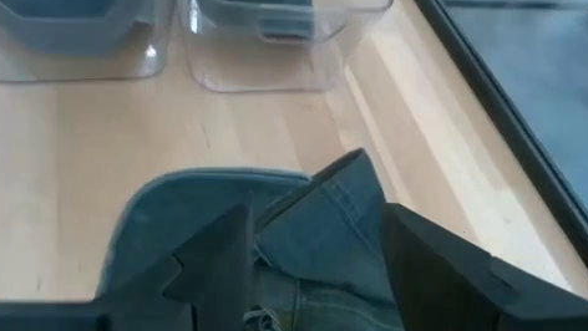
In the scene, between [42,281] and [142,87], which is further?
[142,87]

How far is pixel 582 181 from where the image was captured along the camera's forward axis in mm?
1812

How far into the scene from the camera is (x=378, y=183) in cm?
28.5

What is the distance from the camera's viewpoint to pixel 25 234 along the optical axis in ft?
0.832

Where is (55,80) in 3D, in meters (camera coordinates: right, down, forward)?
(-0.192, -0.069, 0.317)

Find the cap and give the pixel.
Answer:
(258, 259)

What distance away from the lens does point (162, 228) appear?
25.6 centimetres

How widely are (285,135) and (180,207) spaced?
13.1 centimetres

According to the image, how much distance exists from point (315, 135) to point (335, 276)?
0.440 ft

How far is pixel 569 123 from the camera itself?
2020mm

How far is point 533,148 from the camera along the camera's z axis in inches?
16.54

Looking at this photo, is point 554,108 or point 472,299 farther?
point 554,108

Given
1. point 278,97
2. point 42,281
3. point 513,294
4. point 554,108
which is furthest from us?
point 554,108

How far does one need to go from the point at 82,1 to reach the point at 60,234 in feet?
0.505

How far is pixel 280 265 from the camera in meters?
0.272

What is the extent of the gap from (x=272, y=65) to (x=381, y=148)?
0.439 ft

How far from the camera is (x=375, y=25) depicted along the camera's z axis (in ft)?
1.589

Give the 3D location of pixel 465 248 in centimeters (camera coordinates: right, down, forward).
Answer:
(3.3, 1.6, 8.0)
